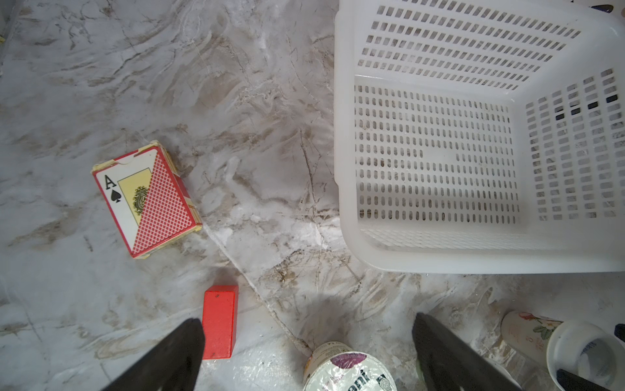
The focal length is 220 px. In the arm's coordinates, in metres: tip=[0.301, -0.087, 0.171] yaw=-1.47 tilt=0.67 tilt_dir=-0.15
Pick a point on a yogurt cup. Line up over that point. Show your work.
Yogurt cup: pixel (339, 368)
Spot straight below the gripper: (282, 275)
Gap right in the picture ≈ 0.047 m
Gap up in the picture ≈ -0.067 m
Picture right, in the arm's axes = (cos(yaw), sin(yaw)) = (cos(-1.47), sin(-1.47)) = (0.101, -0.995)
Picture up, in the arm's axes = (-sin(yaw), cos(yaw)) = (0.995, 0.101)
Move = gap right · picture right + gap up · picture up = 0.047 · (0.101, -0.995) + (-0.067) · (0.995, 0.101) = (-0.062, -0.054) m
Goal = tip + move = (0.301, -0.087) + (-0.062, -0.054) = (0.239, -0.141) m
Distance to move = √((-0.062)² + (-0.054)²) = 0.082 m
Lined up before moving (within 0.02 m)? 0.082 ≥ 0.02, so no
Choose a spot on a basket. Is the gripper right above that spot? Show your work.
Basket: pixel (480, 131)
Spot straight below the gripper: (282, 275)
Gap right in the picture ≈ 0.274 m
Gap up in the picture ≈ 0.180 m
Picture right, in the arm's axes = (cos(yaw), sin(yaw)) = (cos(-1.47), sin(-1.47)) = (0.101, -0.995)
Picture up, in the arm's axes = (-sin(yaw), cos(yaw)) = (0.995, 0.101)
Move = gap right · picture right + gap up · picture up = 0.274 · (0.101, -0.995) + 0.180 · (0.995, 0.101) = (0.207, -0.254) m
Goal = tip + move = (0.301, -0.087) + (0.207, -0.254) = (0.508, -0.341) m
Distance to move = √(0.207² + (-0.254)²) = 0.328 m
Lined up (within 0.02 m)? 0.328 ≥ 0.02, so no
